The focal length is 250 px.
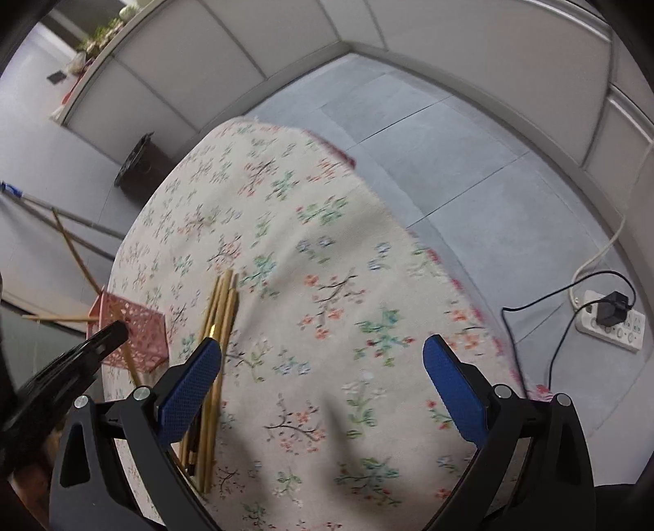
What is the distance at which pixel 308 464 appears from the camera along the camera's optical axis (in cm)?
15.7

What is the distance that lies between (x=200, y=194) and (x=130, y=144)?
101.8 centimetres

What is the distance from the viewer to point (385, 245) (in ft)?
0.64

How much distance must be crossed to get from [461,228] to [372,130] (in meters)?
0.39

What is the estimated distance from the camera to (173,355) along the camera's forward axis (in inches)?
10.40

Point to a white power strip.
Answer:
(625, 334)

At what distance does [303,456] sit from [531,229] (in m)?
0.53

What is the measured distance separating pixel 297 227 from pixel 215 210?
0.514 feet

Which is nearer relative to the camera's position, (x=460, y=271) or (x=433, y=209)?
(x=460, y=271)

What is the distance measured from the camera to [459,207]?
44.8 cm

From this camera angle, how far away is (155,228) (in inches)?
15.46

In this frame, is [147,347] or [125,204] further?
[125,204]

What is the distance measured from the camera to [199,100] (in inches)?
33.48

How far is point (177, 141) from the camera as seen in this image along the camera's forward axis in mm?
969

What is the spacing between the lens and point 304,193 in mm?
248

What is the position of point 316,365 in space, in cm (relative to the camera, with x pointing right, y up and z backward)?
(-0.5, -7.4, -18.5)

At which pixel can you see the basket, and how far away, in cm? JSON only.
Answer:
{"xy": [139, 331], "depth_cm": 24.7}

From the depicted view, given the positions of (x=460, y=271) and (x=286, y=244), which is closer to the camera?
(x=286, y=244)

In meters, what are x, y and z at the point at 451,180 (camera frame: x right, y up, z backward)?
(0.281, 0.196, -0.474)
